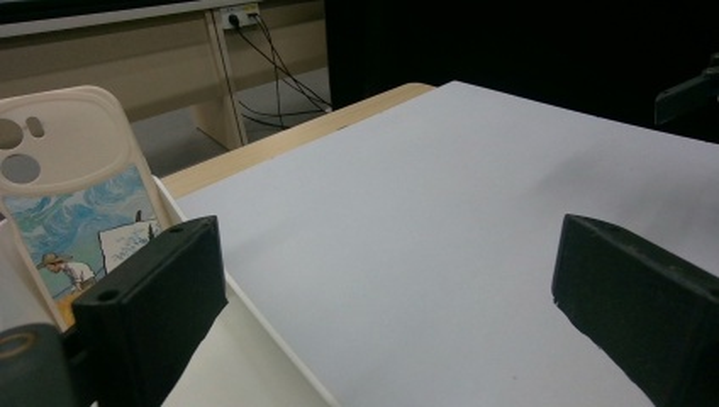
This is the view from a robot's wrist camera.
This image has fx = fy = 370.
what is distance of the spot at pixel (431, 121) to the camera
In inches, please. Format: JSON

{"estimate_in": 22.2}

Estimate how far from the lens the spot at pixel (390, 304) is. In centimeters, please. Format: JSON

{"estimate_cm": 28.6}

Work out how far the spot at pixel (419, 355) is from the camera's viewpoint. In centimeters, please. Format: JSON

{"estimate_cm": 25.0}

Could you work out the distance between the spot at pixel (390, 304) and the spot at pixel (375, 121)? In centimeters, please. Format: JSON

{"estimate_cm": 34.8}

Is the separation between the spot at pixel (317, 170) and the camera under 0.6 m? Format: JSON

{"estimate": true}

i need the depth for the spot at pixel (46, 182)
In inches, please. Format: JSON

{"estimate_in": 8.8}

